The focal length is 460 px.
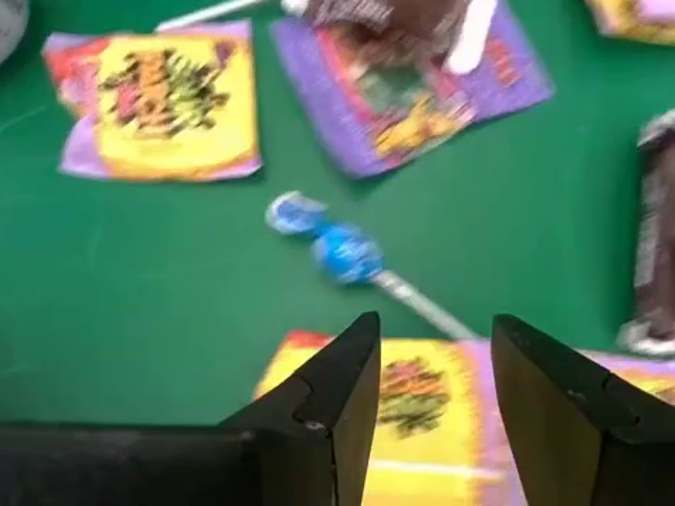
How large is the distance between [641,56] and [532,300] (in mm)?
117

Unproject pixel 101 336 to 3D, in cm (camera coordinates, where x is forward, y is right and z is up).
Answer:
(16.5, -8.1, -2.9)

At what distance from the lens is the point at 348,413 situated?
2.58 inches

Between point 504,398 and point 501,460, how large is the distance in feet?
0.191

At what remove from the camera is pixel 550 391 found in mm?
70

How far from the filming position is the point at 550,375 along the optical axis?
2.75 inches

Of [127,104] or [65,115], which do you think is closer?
[127,104]

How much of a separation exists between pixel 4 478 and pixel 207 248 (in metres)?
0.134

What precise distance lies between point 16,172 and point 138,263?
0.063 metres

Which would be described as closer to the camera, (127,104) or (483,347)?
(483,347)

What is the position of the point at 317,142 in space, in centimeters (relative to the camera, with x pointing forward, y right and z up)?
(17.9, -0.7, 4.3)

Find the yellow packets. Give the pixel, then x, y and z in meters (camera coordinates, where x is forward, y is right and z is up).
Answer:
(156, 104), at (0.170, -0.065, 0.053)

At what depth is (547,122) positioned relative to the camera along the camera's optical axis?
0.174 metres

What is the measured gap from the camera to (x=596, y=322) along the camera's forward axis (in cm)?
15.2

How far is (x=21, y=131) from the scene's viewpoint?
190 mm

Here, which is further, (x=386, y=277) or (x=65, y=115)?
(x=65, y=115)

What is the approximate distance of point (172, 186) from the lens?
17.8 cm

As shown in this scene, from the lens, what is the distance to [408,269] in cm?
16.2
